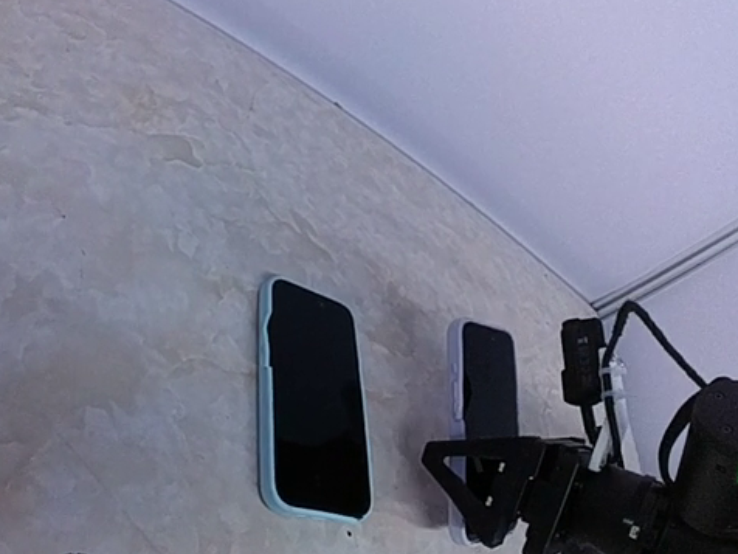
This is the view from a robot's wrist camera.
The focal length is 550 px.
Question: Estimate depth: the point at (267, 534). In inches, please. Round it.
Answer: 10 inches

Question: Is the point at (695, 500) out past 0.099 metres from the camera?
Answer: yes

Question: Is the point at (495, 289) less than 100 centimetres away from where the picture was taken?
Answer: yes

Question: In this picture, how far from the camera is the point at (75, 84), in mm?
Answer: 312 millimetres

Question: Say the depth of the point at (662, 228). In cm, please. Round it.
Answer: 82 centimetres

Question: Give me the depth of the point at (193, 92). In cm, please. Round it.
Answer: 40 centimetres

